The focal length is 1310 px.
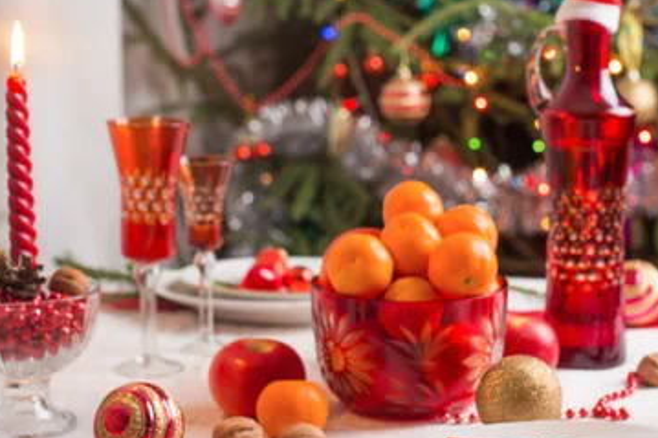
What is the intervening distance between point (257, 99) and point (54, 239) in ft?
3.33

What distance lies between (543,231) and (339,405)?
1.86 m

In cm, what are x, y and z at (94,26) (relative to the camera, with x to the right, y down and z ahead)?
(-44, -36, 246)

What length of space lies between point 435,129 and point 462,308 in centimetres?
199

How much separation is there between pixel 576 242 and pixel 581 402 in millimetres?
182

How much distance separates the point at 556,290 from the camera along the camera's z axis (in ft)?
4.34

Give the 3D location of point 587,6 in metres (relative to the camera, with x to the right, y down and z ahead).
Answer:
(0.26, -0.21, 1.30)

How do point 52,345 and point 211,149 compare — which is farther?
point 211,149

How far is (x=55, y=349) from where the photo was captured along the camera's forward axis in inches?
43.7

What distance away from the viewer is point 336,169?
2.86 metres

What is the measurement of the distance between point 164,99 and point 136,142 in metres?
1.80

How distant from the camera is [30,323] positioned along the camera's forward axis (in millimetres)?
1096

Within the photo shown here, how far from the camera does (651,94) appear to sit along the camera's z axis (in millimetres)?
2496

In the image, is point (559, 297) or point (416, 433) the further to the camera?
point (559, 297)

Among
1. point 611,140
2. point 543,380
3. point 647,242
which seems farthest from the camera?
point 647,242

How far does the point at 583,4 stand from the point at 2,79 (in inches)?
45.0

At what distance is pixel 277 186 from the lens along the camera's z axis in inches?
111

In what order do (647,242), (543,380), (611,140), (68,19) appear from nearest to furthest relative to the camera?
(543,380) < (611,140) < (68,19) < (647,242)

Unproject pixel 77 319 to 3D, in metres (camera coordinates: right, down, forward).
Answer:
(-0.21, 0.09, 1.11)

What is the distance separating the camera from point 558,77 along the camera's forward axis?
2.72 m

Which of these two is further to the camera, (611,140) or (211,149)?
(211,149)

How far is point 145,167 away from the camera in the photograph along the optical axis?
50.8 inches

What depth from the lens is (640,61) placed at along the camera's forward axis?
268 centimetres
